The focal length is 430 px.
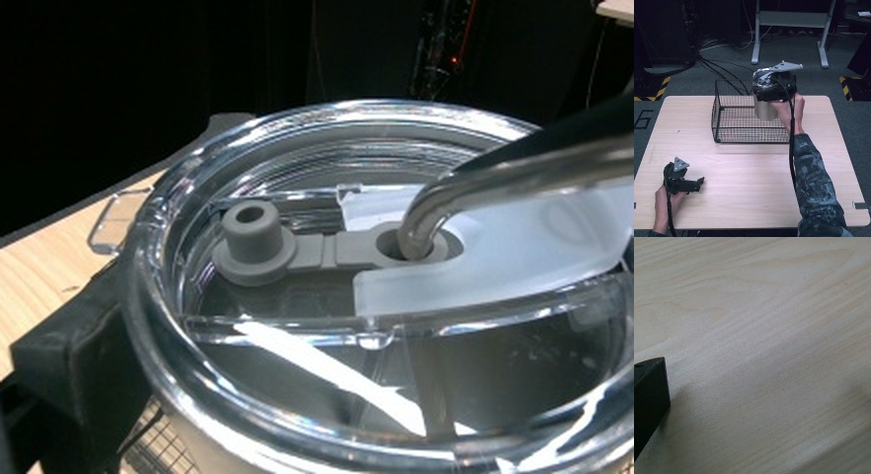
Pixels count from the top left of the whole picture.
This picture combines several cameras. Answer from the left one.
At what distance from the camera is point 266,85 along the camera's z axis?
1.551 m

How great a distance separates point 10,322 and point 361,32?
4.810 ft

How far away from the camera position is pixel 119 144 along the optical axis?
128.1 centimetres

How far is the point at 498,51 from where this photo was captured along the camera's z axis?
1576mm

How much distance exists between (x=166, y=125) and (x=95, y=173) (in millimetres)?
272

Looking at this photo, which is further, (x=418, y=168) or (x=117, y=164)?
(x=117, y=164)

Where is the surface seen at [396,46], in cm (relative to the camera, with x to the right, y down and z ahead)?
(31.2, -74.1, 164.5)

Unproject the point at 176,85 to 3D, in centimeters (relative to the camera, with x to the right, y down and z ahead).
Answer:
(-43.1, -47.1, 136.1)

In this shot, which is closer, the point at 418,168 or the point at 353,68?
the point at 418,168

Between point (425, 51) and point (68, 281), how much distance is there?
1664 millimetres

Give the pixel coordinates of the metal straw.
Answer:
(560,163)

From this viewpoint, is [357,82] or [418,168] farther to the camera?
[357,82]

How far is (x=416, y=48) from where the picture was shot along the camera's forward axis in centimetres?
168.4

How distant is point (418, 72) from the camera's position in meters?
1.778

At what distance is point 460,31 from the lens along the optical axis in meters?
1.678

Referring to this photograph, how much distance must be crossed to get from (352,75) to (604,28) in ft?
2.794

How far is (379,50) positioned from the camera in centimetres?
162.2

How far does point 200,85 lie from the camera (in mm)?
1444
